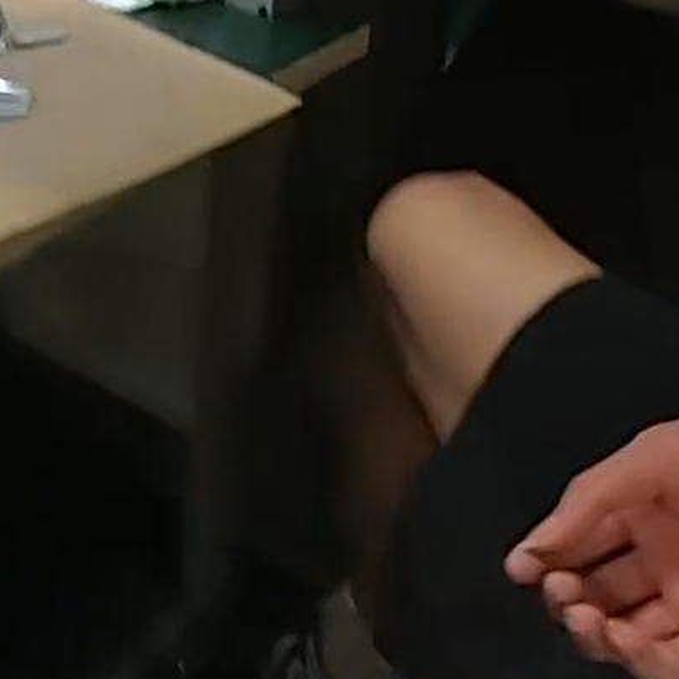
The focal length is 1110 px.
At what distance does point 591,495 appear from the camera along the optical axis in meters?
0.43

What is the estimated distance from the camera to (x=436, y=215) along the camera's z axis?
668 millimetres

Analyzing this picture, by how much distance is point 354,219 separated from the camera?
3.159 ft

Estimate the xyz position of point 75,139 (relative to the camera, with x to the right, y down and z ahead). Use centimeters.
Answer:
(-13.8, -10.3, 57.0)

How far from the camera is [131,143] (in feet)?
1.89

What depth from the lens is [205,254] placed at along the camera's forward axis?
960mm

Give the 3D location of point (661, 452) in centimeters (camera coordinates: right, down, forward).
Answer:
(11.9, 4.3, 42.0)

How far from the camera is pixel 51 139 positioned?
570 millimetres

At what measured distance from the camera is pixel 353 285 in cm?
99.8

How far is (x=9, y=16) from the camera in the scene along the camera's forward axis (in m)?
0.67

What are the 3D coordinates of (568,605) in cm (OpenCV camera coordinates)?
(8.4, 9.9, 41.5)

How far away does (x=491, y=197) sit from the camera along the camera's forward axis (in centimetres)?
68.1

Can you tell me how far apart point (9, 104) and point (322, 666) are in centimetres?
56.4
